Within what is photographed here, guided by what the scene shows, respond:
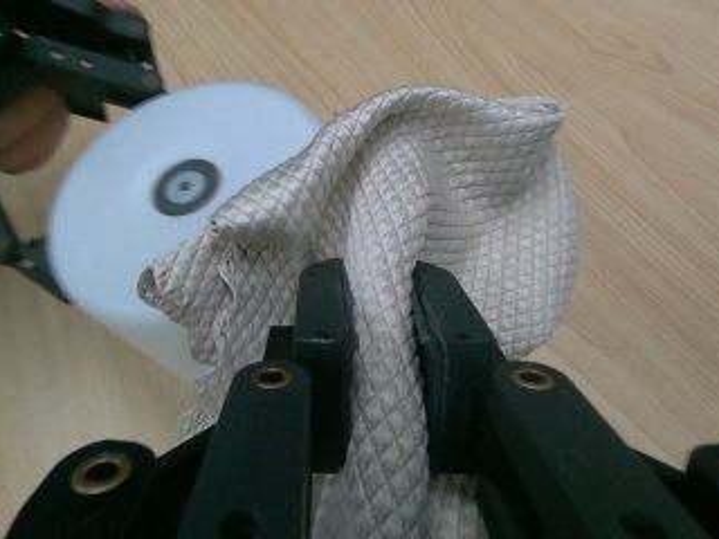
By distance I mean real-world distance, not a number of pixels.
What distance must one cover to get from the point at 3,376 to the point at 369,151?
248mm

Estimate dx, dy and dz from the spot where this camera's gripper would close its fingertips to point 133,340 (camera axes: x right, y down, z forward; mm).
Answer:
(-59, 12, 8)

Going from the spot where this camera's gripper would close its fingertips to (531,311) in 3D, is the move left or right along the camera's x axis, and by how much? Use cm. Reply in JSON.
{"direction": "right", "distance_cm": 4.1}

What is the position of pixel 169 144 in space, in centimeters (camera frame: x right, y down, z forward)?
(-5.5, -3.6, 13.8)

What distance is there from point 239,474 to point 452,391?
0.036 meters

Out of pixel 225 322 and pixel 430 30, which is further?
pixel 430 30

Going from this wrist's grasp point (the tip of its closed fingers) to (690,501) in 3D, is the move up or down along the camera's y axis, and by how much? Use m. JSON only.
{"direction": "down", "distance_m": 0.020}

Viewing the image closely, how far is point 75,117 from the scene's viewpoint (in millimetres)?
342

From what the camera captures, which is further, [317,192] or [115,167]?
[115,167]

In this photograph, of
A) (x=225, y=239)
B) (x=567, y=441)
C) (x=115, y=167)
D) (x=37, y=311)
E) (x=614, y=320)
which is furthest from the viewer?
(x=37, y=311)

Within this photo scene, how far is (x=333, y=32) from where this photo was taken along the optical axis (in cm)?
34.3

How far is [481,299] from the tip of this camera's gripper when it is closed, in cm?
3.0

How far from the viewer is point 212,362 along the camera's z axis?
9.9 cm

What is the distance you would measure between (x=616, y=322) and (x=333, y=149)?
0.169 meters

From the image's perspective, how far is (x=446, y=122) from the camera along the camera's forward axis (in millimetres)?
115

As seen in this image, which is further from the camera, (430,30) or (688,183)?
(430,30)

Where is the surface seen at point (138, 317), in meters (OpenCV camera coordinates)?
(-0.049, 0.011, 0.104)

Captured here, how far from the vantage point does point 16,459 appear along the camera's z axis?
8.79 inches

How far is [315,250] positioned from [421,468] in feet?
0.159

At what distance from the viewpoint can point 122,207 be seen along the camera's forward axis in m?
0.130

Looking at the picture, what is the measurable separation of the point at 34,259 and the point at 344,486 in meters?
0.139

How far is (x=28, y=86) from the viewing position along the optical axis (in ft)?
0.565

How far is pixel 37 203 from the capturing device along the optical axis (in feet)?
1.011

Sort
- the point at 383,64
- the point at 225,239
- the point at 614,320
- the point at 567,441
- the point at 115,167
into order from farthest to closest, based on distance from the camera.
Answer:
the point at 383,64, the point at 614,320, the point at 115,167, the point at 225,239, the point at 567,441

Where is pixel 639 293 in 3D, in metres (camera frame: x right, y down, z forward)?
(0.121, 0.010, 0.220)

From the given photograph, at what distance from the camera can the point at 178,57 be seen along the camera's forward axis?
1.177 feet
